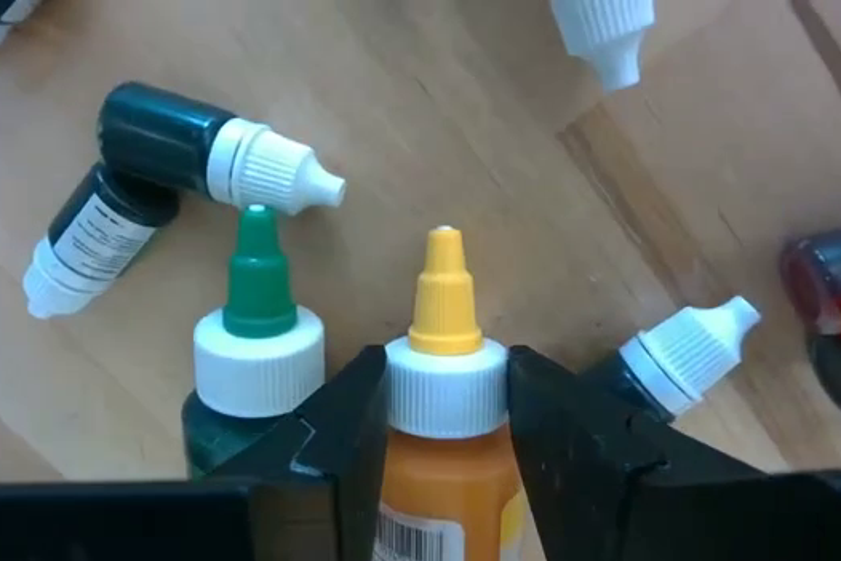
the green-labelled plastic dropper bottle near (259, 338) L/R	left
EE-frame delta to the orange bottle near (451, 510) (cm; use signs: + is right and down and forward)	[+0, +1, -2]
